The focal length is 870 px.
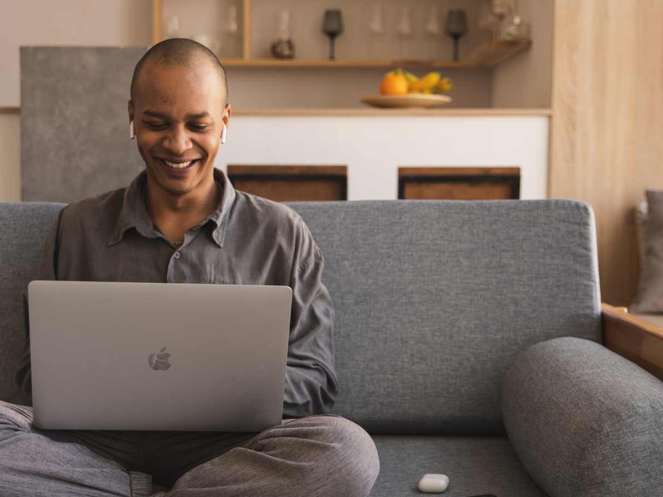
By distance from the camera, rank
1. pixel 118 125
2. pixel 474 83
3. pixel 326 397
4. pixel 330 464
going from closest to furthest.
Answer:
pixel 330 464, pixel 326 397, pixel 118 125, pixel 474 83

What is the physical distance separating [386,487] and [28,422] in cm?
57

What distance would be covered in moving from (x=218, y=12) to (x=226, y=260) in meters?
3.91

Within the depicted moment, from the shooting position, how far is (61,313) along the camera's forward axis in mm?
1187

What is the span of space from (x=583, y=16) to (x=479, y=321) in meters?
2.41

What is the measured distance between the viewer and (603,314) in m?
1.74

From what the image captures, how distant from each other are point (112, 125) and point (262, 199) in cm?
186

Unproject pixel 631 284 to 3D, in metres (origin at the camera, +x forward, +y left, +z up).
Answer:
(3.74, -1.25, -0.15)

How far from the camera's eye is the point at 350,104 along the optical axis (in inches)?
206

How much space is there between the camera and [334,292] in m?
1.69

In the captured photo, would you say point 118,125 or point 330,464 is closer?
point 330,464

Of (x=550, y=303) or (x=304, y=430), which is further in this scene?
(x=550, y=303)

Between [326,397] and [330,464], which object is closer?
[330,464]

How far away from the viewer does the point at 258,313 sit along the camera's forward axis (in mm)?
1207

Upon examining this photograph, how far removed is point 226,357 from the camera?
121cm

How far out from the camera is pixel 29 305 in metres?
1.18

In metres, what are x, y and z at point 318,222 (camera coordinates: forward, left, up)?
(1.72, 0.03, 0.05)

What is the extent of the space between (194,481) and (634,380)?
0.68m

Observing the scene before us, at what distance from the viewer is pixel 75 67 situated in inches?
129

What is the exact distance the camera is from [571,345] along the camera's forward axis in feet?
5.17

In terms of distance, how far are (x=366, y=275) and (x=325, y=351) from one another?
0.77 feet

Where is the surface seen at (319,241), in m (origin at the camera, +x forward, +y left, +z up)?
(1.71, 0.02, 0.01)

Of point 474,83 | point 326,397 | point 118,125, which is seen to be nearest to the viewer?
point 326,397
